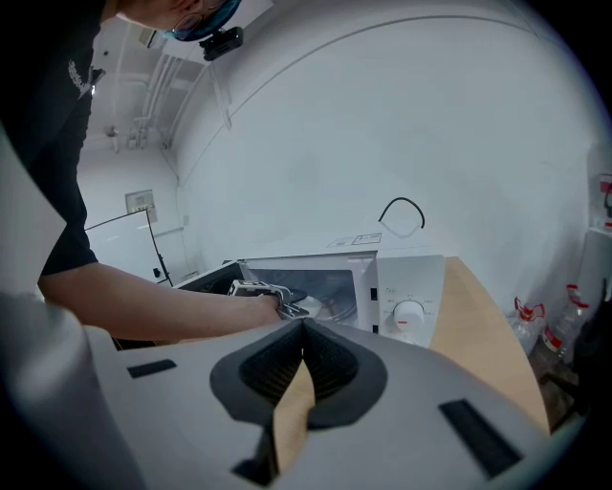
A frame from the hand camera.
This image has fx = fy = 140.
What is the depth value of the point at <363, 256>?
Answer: 0.19 m
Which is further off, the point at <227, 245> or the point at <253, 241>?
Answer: The point at <227, 245>
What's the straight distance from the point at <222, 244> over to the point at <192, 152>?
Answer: 1.28 m
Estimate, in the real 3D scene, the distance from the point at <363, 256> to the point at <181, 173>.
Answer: 2.75 m
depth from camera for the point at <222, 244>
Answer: 1.46 m
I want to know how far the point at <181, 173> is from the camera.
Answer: 1.69 m
